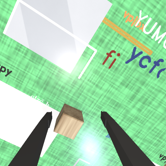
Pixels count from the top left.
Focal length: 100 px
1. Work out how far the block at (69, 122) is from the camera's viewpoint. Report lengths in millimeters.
115 millimetres
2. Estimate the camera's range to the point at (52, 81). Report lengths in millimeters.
128 millimetres
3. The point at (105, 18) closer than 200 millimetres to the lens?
yes
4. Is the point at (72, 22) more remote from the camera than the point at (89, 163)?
no
